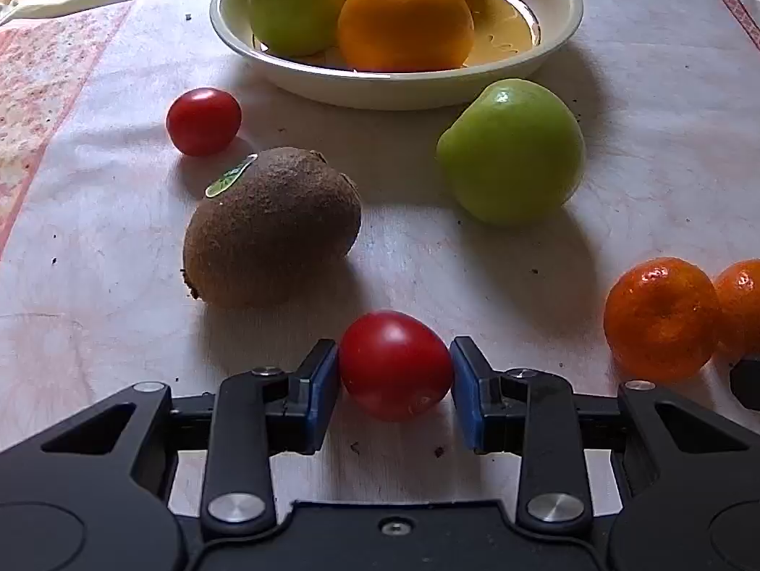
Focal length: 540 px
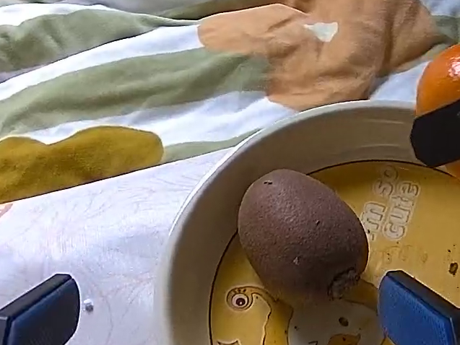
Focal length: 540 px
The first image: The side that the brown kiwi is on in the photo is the left.
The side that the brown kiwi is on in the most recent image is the right.
